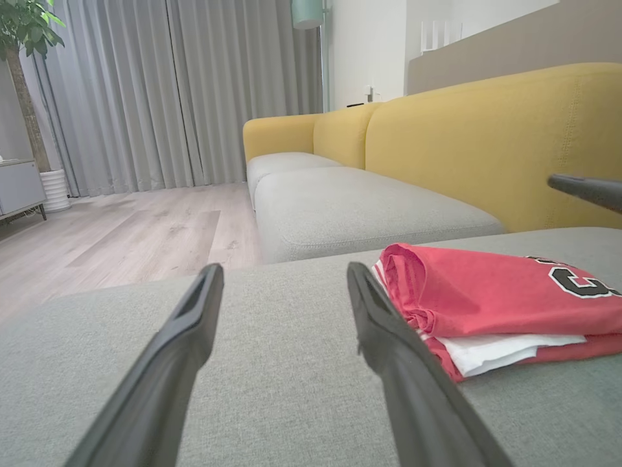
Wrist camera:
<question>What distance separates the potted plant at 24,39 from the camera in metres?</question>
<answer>2.24 meters.</answer>
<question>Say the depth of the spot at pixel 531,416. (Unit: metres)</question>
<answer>0.22 meters.</answer>
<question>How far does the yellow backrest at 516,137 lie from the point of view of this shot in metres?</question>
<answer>0.79 meters.</answer>
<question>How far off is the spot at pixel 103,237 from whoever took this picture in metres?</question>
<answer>1.87 meters.</answer>
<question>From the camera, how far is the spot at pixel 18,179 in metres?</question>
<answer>2.08 meters.</answer>
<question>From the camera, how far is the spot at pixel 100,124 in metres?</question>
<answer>3.18 meters.</answer>
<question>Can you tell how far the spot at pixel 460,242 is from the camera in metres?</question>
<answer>0.55 meters.</answer>
